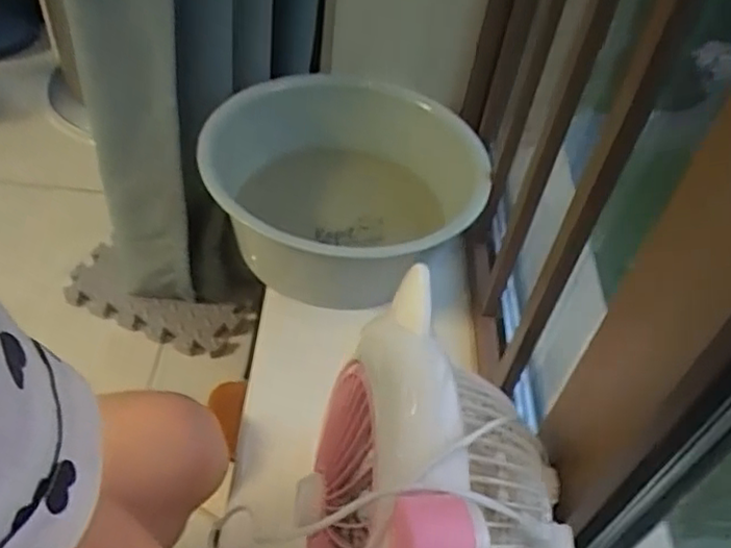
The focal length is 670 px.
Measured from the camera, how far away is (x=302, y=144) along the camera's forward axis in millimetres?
799

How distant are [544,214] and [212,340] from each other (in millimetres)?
550

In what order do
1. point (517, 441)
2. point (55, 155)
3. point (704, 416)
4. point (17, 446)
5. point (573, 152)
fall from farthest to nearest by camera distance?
point (55, 155) > point (573, 152) > point (517, 441) > point (704, 416) > point (17, 446)

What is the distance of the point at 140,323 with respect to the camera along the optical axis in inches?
40.12

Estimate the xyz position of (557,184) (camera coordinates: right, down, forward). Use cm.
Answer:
(19.0, -8.8, 66.2)

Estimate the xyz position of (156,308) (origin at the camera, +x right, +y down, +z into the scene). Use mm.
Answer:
(-318, 53, 1016)

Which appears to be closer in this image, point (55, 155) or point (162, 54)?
point (162, 54)

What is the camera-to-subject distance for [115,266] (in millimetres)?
1068

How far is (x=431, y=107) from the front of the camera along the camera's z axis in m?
0.75

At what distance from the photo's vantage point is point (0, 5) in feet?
4.46

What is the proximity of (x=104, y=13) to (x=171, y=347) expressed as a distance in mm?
516

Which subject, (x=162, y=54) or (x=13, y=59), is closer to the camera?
(x=162, y=54)

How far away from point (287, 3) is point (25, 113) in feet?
2.77

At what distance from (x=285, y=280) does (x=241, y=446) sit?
183 millimetres

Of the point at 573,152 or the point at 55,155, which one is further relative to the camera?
the point at 55,155

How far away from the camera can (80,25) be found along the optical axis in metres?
0.68

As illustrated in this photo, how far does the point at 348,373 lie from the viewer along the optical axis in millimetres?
460

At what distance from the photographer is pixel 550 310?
1.846 feet

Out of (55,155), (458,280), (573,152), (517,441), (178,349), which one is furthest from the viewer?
(55,155)

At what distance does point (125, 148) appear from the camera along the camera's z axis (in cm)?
77.7

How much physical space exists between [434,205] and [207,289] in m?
0.42

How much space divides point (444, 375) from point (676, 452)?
129mm

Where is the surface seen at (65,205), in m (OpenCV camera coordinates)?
(-0.525, -0.119, 1.168)
